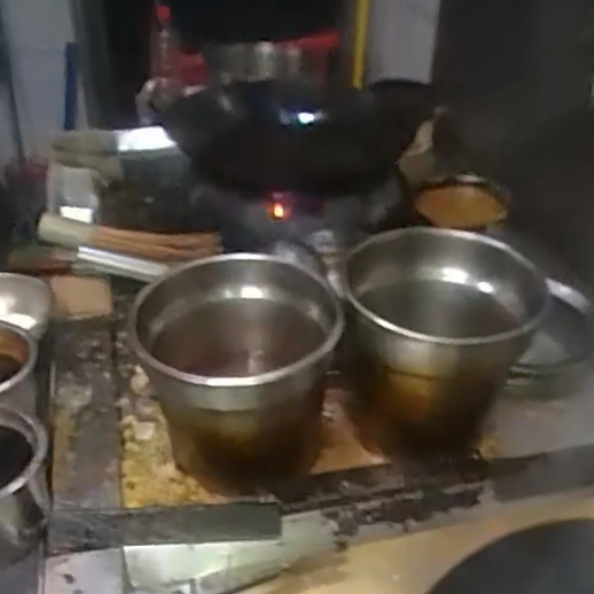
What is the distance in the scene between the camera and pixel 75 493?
2.742 feet

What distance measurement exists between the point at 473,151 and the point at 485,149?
2.4 centimetres

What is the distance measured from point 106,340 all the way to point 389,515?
532mm

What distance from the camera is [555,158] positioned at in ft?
4.406

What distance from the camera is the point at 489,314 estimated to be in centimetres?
92.9

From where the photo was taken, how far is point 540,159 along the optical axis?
1.350 m

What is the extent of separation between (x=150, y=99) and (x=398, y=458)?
1.097m

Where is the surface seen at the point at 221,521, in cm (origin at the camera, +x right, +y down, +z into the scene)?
(-8.4, 24.9, 78.6)

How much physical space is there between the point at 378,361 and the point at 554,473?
0.892 ft

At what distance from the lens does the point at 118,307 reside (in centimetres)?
122.0

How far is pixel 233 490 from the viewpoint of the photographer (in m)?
0.857

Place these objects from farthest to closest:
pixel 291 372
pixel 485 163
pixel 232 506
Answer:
1. pixel 485 163
2. pixel 232 506
3. pixel 291 372

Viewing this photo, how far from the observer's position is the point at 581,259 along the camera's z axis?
151.7cm

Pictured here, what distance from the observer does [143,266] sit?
1.078 metres

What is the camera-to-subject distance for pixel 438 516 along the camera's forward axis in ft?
2.738

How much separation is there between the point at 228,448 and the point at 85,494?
0.578 feet

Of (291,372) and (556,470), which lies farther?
(556,470)

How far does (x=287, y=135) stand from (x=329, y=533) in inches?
41.35

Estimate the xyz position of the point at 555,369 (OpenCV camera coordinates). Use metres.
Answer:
(0.375, 0.106, 1.050)

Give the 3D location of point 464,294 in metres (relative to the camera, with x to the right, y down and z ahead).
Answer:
(0.212, -0.002, 0.926)

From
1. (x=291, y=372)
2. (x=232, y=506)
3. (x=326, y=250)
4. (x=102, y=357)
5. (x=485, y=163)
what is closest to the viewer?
(x=291, y=372)

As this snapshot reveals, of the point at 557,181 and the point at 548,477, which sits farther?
the point at 557,181

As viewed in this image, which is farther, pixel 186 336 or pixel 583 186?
pixel 583 186
